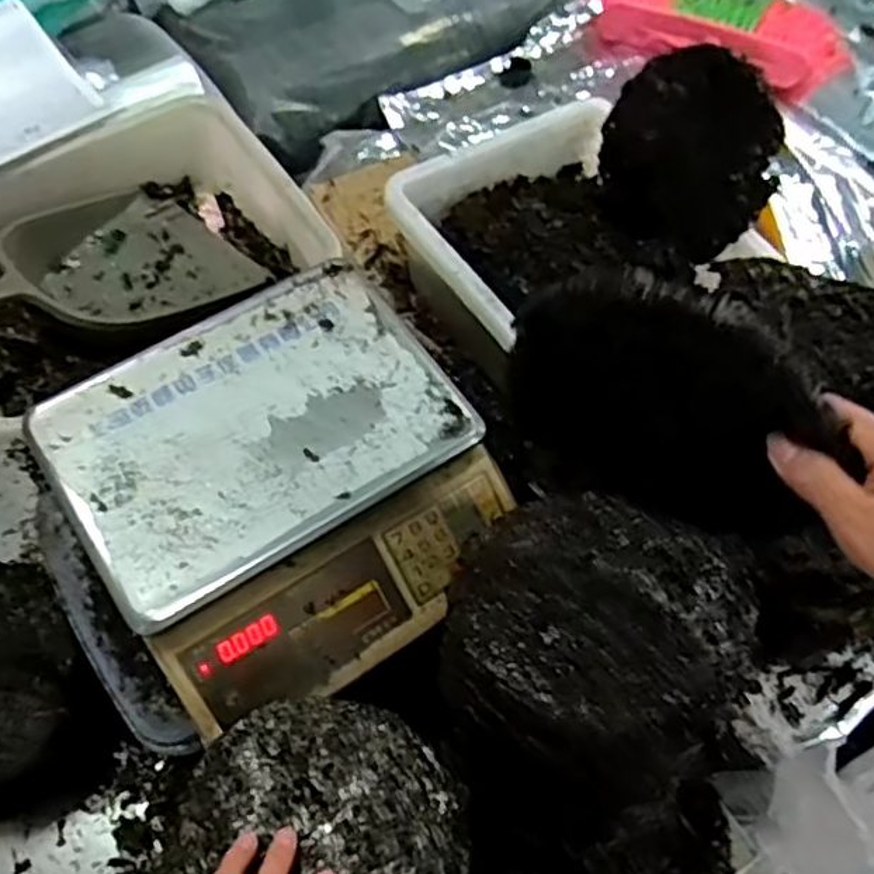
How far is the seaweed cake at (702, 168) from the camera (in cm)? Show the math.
Endpoints: (694, 44), (694, 264)
Real size: about 20.9 cm
Size in pixels = 264 - 44 = 220 px
Focal length: about 810 px
Depth = focal length * real size / size in pixels = 810 * 20.9 / 220 = 77.0 cm
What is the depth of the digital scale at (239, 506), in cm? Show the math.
Endpoints: (68, 619), (476, 413)
Real size: about 39.6 cm
Size in pixels = sqrt((476 - 68)^2 + (619 - 413)^2) = 457 px
Depth = focal length * real size / size in pixels = 810 * 39.6 / 457 = 70.2 cm
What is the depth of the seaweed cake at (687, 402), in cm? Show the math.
Endpoints: (507, 359), (865, 472)
Real size: about 20.7 cm
Size in pixels = sqrt((865 - 507)^2 + (472 - 359)^2) = 375 px
Depth = focal length * real size / size in pixels = 810 * 20.7 / 375 = 44.7 cm
